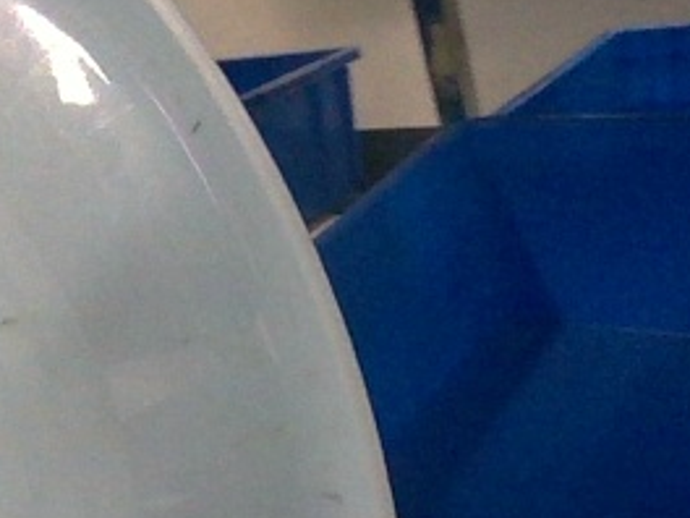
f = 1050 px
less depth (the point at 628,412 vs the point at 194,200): The point at 194,200.
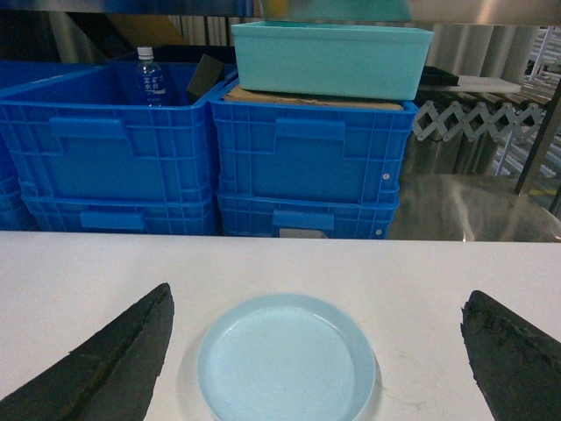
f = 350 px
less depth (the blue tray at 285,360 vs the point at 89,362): The point at 89,362.
